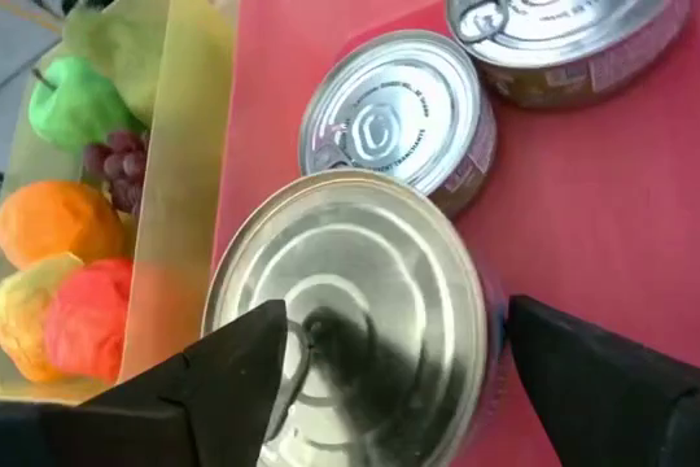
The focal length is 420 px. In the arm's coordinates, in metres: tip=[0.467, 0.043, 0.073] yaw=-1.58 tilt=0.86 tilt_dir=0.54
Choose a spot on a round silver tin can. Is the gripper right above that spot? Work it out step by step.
Round silver tin can: at (353, 299)
Where the gripper would land: (394, 311)
Gap right in the image ≈ -0.010 m
Gap up in the image ≈ 0.003 m
Image right, in the arm's axes = (cos(yaw), sin(yaw)) = (cos(-1.58), sin(-1.58)) = (-0.009, -1.000)
Image up, in the arm's axes = (-sin(yaw), cos(yaw)) = (1.000, -0.009)
Move = gap right × image right + gap up × image up = -0.010 × (-0.009, -1.000) + 0.003 × (1.000, -0.009) = (0.003, 0.010) m
Goal = tip + move = (0.467, 0.043) + (0.003, 0.010) = (0.470, 0.053) m
Length of the move = √(0.003² + 0.010²) = 0.010 m
Lined up (within 0.02 m)? 0.010 < 0.02, so yes
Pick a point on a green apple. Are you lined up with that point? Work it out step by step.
Green apple: at (74, 105)
Where the gripper would land: (394, 311)
Gap right in the image ≈ -0.234 m
Gap up in the image ≈ 0.160 m
Image right, in the arm's axes = (cos(yaw), sin(yaw)) = (cos(-1.58), sin(-1.58)) = (-0.009, -1.000)
Image up, in the arm's axes = (-sin(yaw), cos(yaw)) = (1.000, -0.009)
Move = gap right × image right + gap up × image up = -0.234 × (-0.009, -1.000) + 0.160 × (1.000, -0.009) = (0.162, 0.233) m
Goal = tip + move = (0.467, 0.043) + (0.162, 0.233) = (0.629, 0.276) m
Length of the move = √(0.162² + 0.233²) = 0.284 m
Lined up (within 0.02 m)? 0.284 ≥ 0.02, so no
